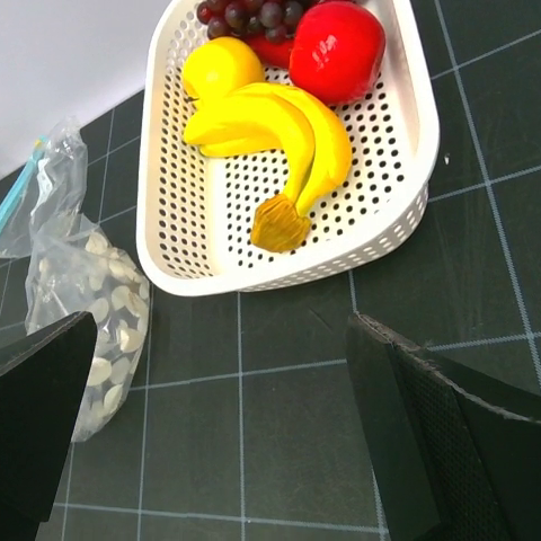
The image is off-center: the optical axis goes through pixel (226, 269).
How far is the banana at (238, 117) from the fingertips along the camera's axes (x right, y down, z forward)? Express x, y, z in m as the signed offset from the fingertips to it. 0.013, -0.146, 0.222
